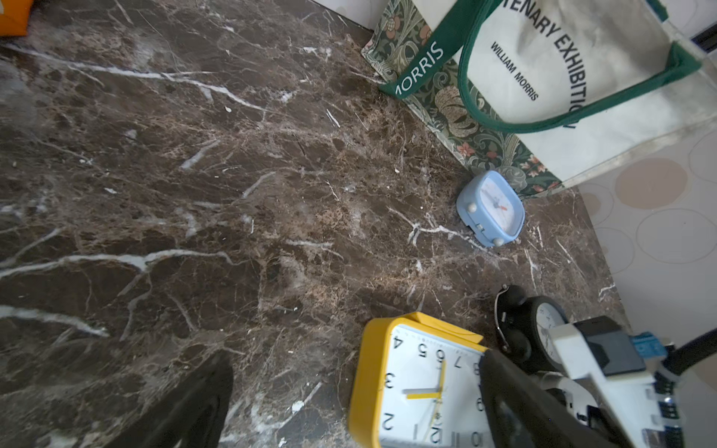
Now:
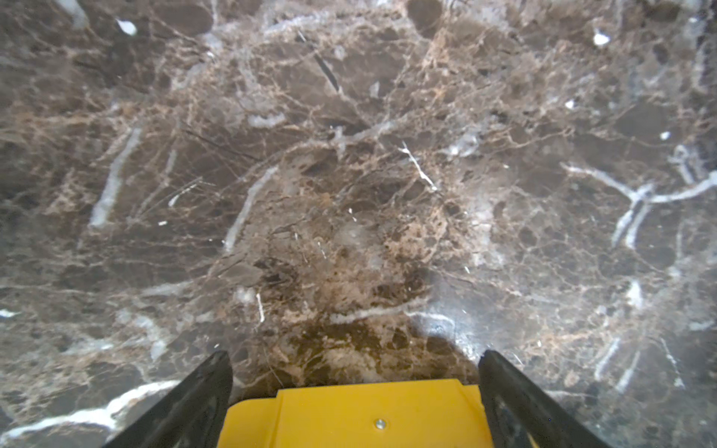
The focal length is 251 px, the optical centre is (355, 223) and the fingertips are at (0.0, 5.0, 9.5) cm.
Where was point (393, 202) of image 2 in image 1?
[321, 200]
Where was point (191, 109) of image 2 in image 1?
[244, 141]
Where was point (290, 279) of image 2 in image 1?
[270, 217]
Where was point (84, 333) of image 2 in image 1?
[152, 212]
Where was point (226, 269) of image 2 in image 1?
[240, 204]
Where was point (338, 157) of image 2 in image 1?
[301, 176]
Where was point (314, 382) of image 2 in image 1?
[271, 271]
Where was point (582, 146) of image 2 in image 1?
[393, 202]
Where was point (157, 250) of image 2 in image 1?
[209, 186]
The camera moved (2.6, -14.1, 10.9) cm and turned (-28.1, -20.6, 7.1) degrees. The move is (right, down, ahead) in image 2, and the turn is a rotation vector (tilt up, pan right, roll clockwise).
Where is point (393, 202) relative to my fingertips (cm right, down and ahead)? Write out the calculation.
In image 1: (321, 200)
Lens distortion: small
Corrected for the turn = (321, 200) rotated by (28.1, 20.6, -7.1) degrees = (404, 55)
Parallax in y = 55 - 202 = -147 px
Pixels from centre = 55 - 223 = -168 px
Depth = (focal length × move down - pixels from centre × move ahead) / parallax = (251 × (-14.1) - (-168) × 10.9) / (-147) = (-3539.1 - (-1831.2)) / (-147) = -1707.9 / (-147) = 11.6 cm
Right of the camera = (x - centre x) × depth / focal length = (393 - 355) × 11.6 / 251 = 1.8 cm
Down from the camera = (y - centre y) × depth / focal length = (202 - 223) × 11.6 / 251 = -1.0 cm
From the fingertips = (right, down, depth) - fingertips = (1.8, -1.0, 11.6) - (0.0, 5.0, 9.5) = (1.8, -6.0, 2.1) cm
Is that point where the fingertips would close? no
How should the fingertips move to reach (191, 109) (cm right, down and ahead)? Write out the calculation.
In image 1: (244, 141)
Lens distortion: small
Corrected for the turn = (244, 141) rotated by (28.1, 20.6, -7.1) degrees = (304, -2)
Parallax in x = 304 - 191 = 113 px
Pixels from centre = 304 - 355 = -51 px
Depth = (focal length × move right - pixels from centre × move ahead) / parallax = (251 × 2.6 - (-51) × 10.9) / 113 = (652.6 - (-555.9)) / 113 = 1208.5 / 113 = 10.7 cm
Right of the camera ≈ -7.0 cm
Down from the camera ≈ -4.6 cm
From the fingertips = (right, down, depth) - fingertips = (-7.0, -4.6, 10.7) - (0.0, 5.0, 9.5) = (-7.0, -9.6, 1.2) cm
Is that point where the fingertips would close? no
